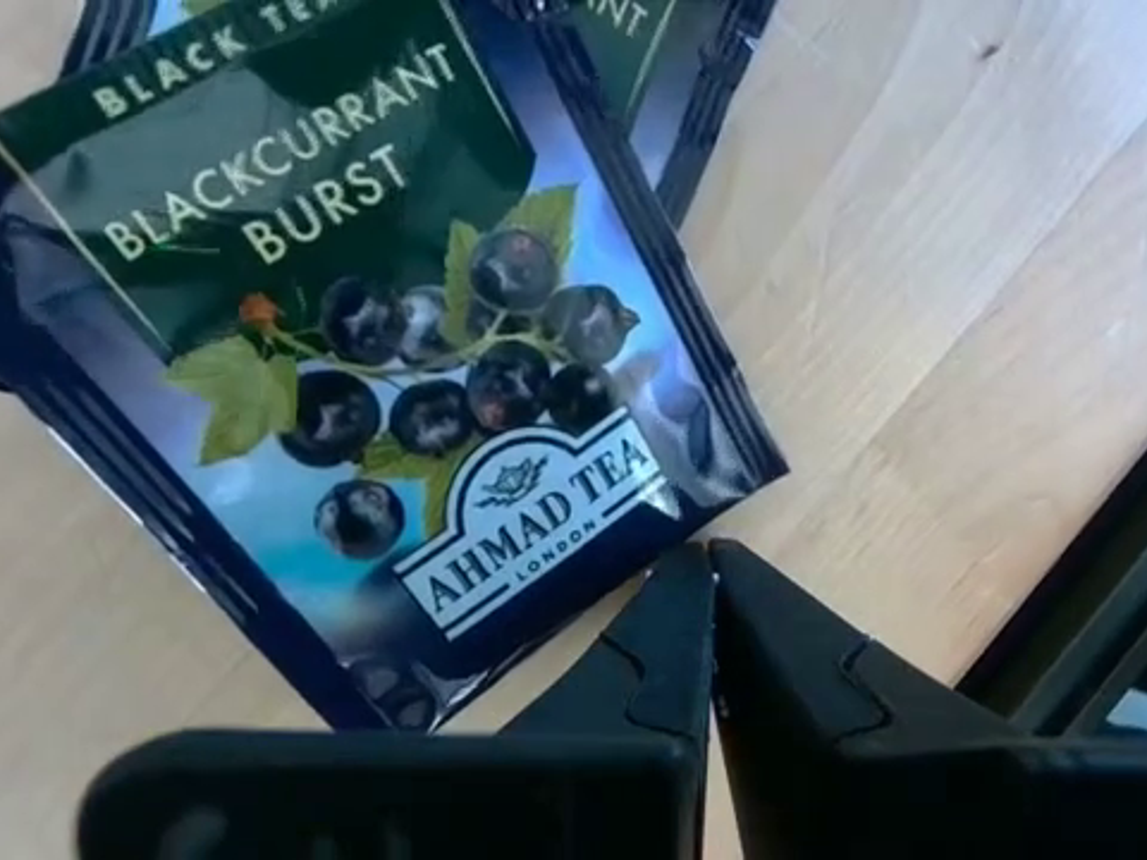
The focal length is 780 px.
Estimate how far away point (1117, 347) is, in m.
0.125
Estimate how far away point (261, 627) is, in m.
0.092
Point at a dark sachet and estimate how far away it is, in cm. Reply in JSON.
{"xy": [297, 252], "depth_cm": 8.6}
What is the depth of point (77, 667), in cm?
9.1
